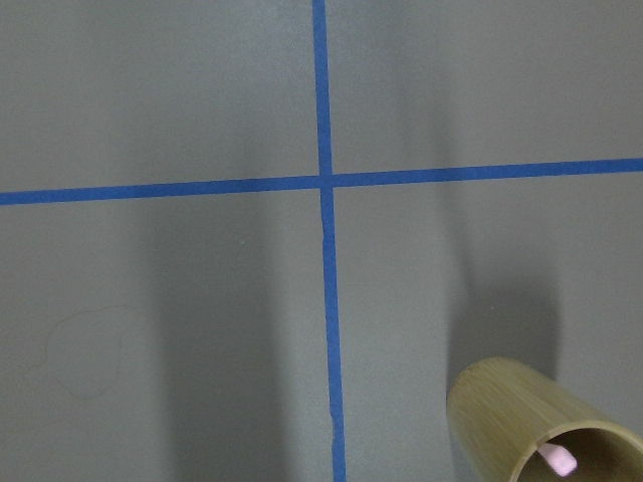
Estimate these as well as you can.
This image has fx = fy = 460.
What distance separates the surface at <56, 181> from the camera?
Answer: roughly 36.3 cm
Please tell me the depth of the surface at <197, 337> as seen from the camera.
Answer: roughly 36.3 cm
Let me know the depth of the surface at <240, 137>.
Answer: roughly 35.8 cm
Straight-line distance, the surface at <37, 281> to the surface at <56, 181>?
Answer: roughly 8.1 cm
